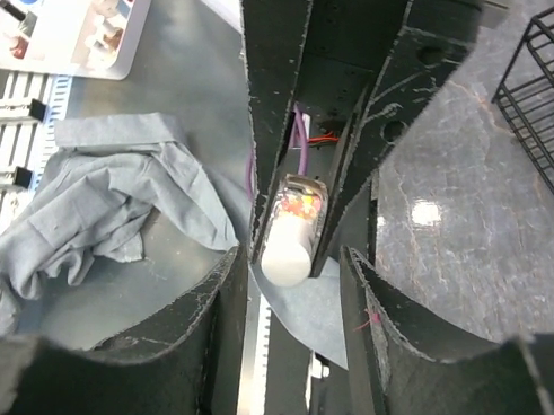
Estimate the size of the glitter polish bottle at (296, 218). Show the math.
Physical span ≈ 4.5 cm
Opposite edges: (278, 286), (308, 177)
Span in pixels = sqrt((308 - 278)^2 + (286 - 177)^2) = 113 px
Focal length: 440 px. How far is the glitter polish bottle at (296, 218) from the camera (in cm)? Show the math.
Distance from the camera = focal length * physical span / span in pixels = 440 * 4.5 / 113 = 17.5 cm
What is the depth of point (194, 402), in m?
0.069
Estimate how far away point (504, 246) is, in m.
0.497
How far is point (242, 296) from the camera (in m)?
0.124
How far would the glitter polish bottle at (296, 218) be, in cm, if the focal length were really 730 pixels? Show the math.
Distance from the camera = focal length * physical span / span in pixels = 730 * 4.5 / 113 = 29.1 cm
